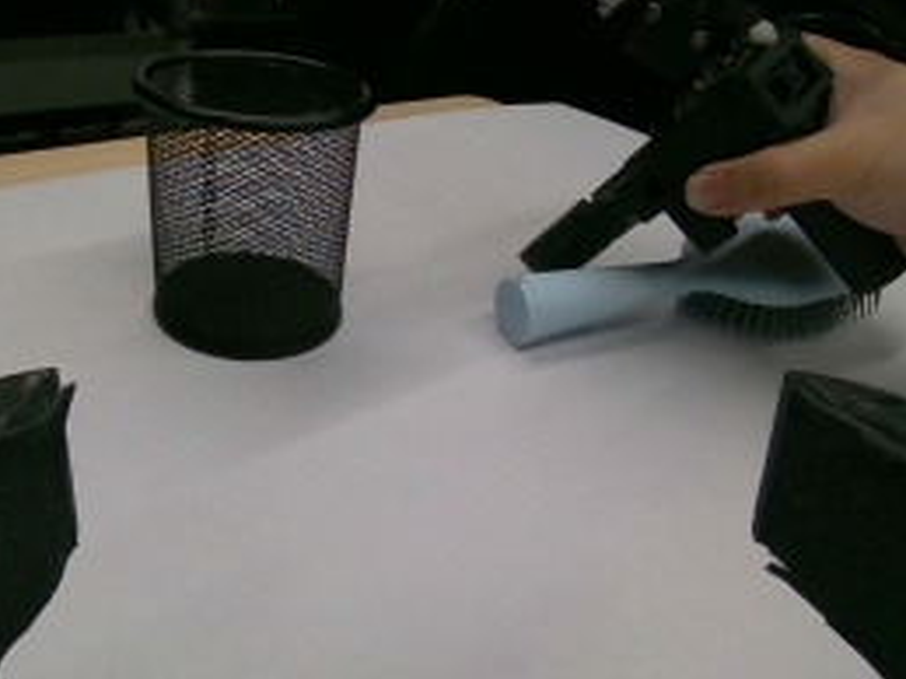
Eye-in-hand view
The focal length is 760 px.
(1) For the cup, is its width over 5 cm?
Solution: yes
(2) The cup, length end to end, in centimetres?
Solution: approximately 12.5 cm
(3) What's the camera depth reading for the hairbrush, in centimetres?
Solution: approximately 35.5 cm
